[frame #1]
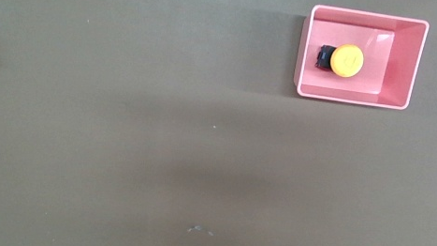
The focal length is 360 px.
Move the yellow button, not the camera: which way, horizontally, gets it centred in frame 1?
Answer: Left
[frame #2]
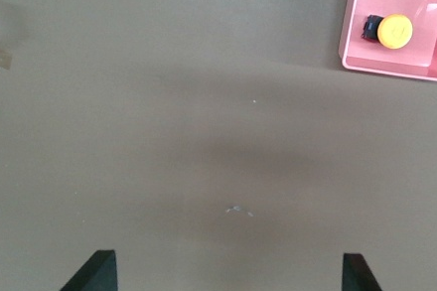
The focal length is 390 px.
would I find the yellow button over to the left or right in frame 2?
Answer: Right
